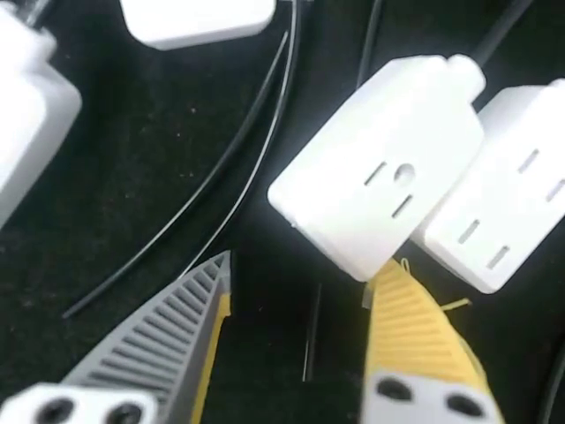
Q1. The point at x=186, y=176 is less than 300mm from camera, true?
A1. Yes

Q2. Identify the one closer to the camera: the point at x=115, y=147 or the point at x=246, y=17.
A2. The point at x=246, y=17

Q3. Would you say the point at x=104, y=151 sits under 60mm away from the camera?
A3. No

Q4. What distance is the point at x=18, y=34 from the camera at, in mm? Roughly is fine.
A4. 80mm

